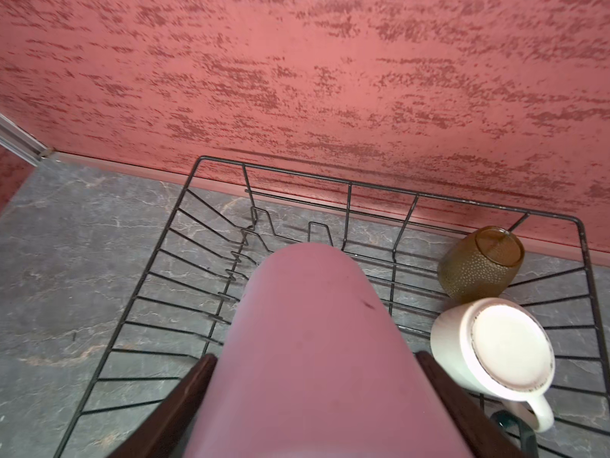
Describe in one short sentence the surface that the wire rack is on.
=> The rack is on a grey, marbled surface beside a mottled red wall.
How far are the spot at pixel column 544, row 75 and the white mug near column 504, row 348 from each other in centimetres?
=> 21.8 cm
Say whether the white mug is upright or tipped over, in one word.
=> Tipped
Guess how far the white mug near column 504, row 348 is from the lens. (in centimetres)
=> 23.4 cm
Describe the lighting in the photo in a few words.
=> Soft, fairly even light
